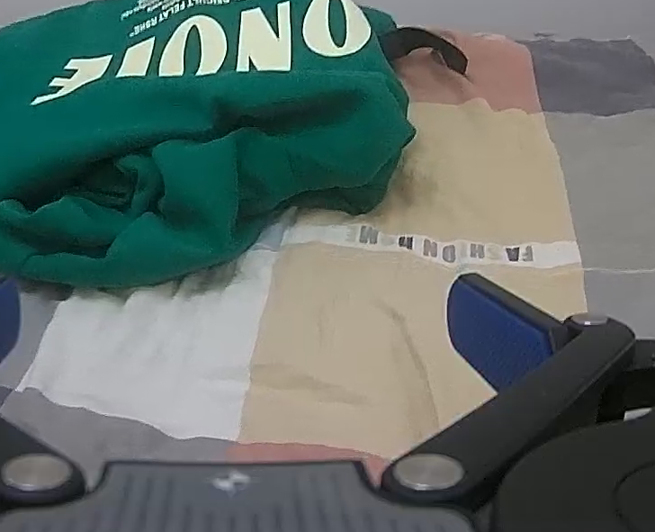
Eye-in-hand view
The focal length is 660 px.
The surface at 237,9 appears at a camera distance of 66.4 centimeters.
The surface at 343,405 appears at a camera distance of 40.4 centimeters.
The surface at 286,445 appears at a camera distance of 38.0 centimeters.
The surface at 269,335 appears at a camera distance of 45.0 centimeters.
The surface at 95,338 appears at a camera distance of 44.3 centimeters.
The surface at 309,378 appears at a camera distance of 42.1 centimeters.
